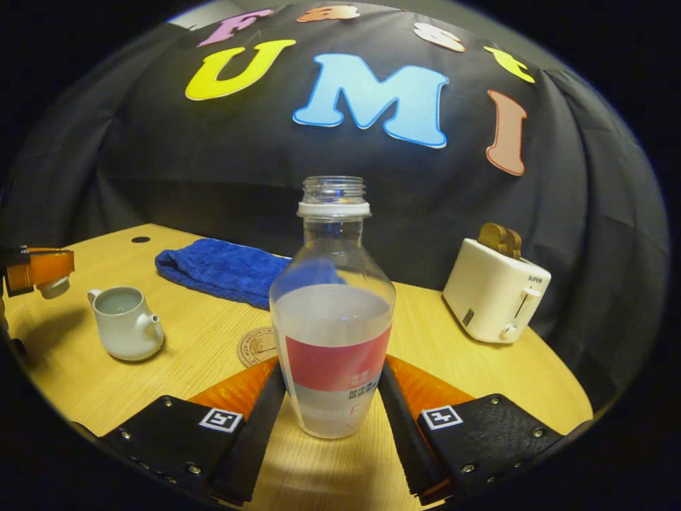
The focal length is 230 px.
Q1. i need the depth for the point at 398,421
In centimeters, please. Leave out the unit.
A1. 7.4

Q2. The point at 332,355 and the point at 301,104: how much farther off is the second one (centimeters)? Leave out the unit.
A2. 34.5

Q3. Depth of the point at 450,291 from the viewer (centimeters)? Leave out the unit.
A3. 45.4

